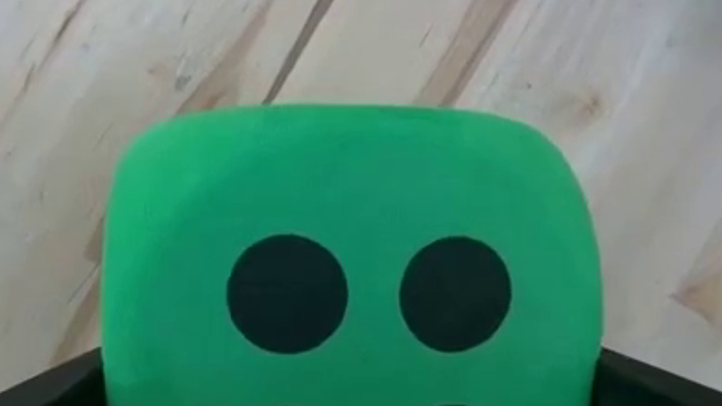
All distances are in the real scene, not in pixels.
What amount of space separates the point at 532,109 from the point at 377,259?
10.9 cm

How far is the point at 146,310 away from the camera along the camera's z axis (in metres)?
0.079

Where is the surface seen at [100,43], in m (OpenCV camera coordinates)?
(-0.068, -0.042, 0.153)

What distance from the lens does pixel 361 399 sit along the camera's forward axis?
0.274ft

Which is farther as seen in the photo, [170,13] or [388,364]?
[170,13]

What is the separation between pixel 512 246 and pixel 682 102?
0.127 meters

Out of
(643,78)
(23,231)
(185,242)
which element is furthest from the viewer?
(643,78)

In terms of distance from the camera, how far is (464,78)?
0.173m

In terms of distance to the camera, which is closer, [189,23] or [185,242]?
[185,242]

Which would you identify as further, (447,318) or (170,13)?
(170,13)

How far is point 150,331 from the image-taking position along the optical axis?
0.079 m

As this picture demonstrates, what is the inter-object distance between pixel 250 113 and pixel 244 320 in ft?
0.095

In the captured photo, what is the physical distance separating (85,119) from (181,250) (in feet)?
0.299

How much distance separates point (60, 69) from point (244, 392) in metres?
0.112

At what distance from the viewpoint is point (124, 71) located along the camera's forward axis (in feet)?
0.505

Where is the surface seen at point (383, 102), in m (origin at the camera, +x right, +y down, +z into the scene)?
(0.006, -0.028, 0.171)

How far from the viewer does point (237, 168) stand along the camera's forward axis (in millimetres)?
81

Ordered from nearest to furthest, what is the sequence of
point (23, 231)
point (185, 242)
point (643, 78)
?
point (185, 242), point (23, 231), point (643, 78)

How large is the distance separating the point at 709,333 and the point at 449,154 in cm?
14.6

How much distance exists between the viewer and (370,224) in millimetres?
84

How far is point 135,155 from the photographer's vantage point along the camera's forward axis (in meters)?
0.083

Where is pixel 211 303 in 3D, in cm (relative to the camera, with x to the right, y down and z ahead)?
(-2.1, 1.4, 8.0)

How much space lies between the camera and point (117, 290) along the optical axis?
0.079 m
